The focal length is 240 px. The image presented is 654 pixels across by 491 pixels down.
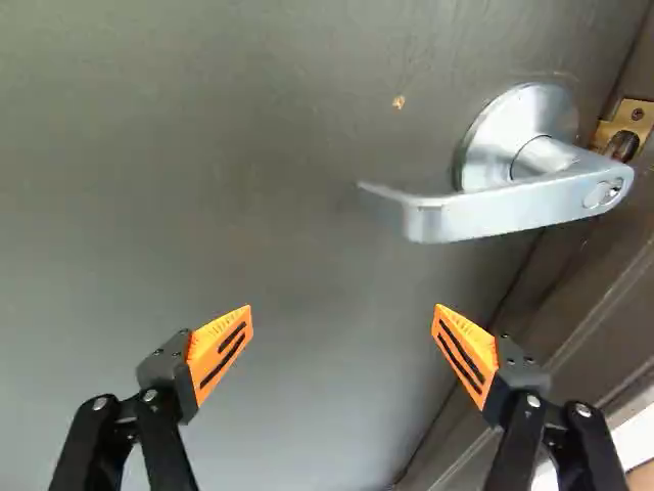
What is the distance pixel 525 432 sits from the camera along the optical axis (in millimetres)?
90

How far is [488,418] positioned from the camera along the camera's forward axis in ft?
0.385

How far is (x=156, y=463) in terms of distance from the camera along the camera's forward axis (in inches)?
3.12

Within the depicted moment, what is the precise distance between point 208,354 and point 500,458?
137 millimetres

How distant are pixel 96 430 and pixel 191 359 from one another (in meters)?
0.040

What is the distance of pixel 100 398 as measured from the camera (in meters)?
0.100

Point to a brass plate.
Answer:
[636,116]

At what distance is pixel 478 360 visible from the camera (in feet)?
0.410

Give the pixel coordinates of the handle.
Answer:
(511, 204)

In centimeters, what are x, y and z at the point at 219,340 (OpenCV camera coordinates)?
(-6.8, 4.9, 14.1)

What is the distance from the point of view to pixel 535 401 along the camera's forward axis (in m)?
0.102

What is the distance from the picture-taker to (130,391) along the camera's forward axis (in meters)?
0.295

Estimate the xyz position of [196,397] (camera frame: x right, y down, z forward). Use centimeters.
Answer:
(-7.0, 7.1, 12.1)

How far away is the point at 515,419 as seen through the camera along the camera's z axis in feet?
0.311
